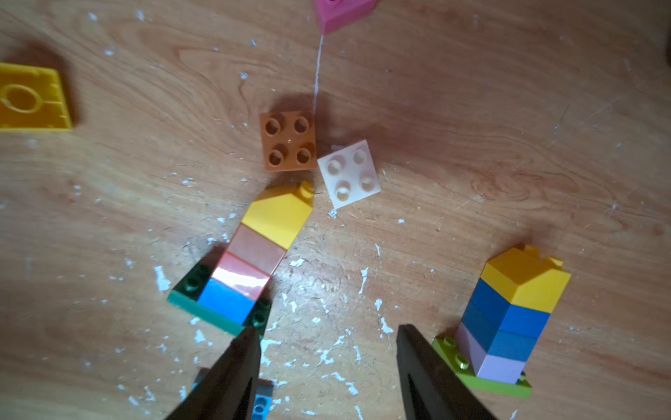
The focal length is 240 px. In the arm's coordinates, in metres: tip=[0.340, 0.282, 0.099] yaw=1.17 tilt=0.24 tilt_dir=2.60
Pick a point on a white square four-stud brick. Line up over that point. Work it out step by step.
White square four-stud brick: at (349, 173)
Where the gripper would land: (326, 250)
Offset right in the picture ≈ 0.014 m
Offset up in the picture ≈ 0.056 m
Picture right, in the arm's axes = (cos(yaw), sin(yaw)) = (cos(1.17), sin(1.17)) = (0.390, 0.921)
Picture up, in the arm's axes = (-sin(yaw), cos(yaw)) = (-0.921, 0.390)
Move = offset right × picture right + offset up × picture up = 0.014 × (0.390, 0.921) + 0.056 × (-0.921, 0.390) = (-0.046, 0.035) m
New position = tip + move = (0.340, 0.282) + (-0.046, 0.035) = (0.294, 0.317) m
Distance to move = √((-0.046)² + 0.035²) = 0.058 m
Already lined up (within 0.02 m)? 0.058 ≥ 0.02, so no
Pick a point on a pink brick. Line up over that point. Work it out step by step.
Pink brick: at (341, 15)
Where the gripper would land: (326, 250)
Offset right in the picture ≈ 0.008 m
Offset up in the picture ≈ 0.135 m
Picture right, in the arm's axes = (cos(yaw), sin(yaw)) = (cos(1.17), sin(1.17)) = (0.390, 0.921)
Picture up, in the arm's axes = (-sin(yaw), cos(yaw)) = (-0.921, 0.390)
Move = offset right × picture right + offset up × picture up = 0.008 × (0.390, 0.921) + 0.135 × (-0.921, 0.390) = (-0.121, 0.060) m
New position = tip + move = (0.340, 0.282) + (-0.121, 0.060) = (0.219, 0.342) m
Distance to move = √((-0.121)² + 0.060²) = 0.135 m
Already lined up (within 0.02 m)? 0.135 ≥ 0.02, so no
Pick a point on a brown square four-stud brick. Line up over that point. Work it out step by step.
Brown square four-stud brick: at (288, 142)
Where the gripper would land: (326, 250)
Offset right in the picture ≈ -0.022 m
Offset up in the picture ≈ 0.072 m
Picture right, in the arm's axes = (cos(yaw), sin(yaw)) = (cos(1.17), sin(1.17)) = (0.390, 0.921)
Picture up, in the arm's axes = (-sin(yaw), cos(yaw)) = (-0.921, 0.390)
Move = offset right × picture right + offset up × picture up = -0.022 × (0.390, 0.921) + 0.072 × (-0.921, 0.390) = (-0.075, 0.008) m
New position = tip + move = (0.340, 0.282) + (-0.075, 0.008) = (0.265, 0.290) m
Distance to move = √((-0.075)² + 0.008²) = 0.075 m
Already lined up (within 0.02 m)? 0.075 ≥ 0.02, so no
